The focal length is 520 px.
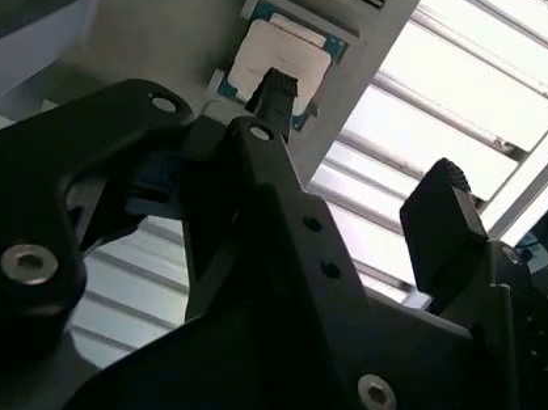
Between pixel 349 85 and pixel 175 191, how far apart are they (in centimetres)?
18.1

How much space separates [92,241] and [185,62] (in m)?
0.19

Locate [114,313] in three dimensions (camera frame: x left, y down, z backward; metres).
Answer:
(0.115, 0.079, -0.397)

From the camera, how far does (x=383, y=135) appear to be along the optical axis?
11.49 inches

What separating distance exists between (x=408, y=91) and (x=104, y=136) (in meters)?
0.21

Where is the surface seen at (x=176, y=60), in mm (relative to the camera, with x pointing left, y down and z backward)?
(51, -76, -274)

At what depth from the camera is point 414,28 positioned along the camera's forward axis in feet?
0.84

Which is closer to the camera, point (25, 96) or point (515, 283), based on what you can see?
point (515, 283)

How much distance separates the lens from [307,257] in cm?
8.1

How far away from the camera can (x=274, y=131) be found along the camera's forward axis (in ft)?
0.38

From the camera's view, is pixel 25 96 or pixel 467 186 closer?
pixel 467 186

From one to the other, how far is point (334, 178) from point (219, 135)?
0.20m

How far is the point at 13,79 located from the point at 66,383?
0.18 metres

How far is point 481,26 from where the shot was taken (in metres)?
0.25

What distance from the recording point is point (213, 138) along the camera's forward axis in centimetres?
11.5

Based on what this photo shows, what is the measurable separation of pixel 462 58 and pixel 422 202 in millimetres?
149

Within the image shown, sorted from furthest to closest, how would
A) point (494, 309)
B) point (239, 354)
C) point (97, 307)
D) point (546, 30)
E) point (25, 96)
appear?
1. point (97, 307)
2. point (25, 96)
3. point (546, 30)
4. point (494, 309)
5. point (239, 354)

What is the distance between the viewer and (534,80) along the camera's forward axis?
0.869 ft

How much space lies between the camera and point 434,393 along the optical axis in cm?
7.7

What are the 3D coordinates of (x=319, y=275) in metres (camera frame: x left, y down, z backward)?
(-0.007, 0.011, -0.079)

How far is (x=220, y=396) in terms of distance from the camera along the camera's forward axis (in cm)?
6.7

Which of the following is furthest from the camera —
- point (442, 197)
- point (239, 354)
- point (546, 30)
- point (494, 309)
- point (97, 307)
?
point (97, 307)
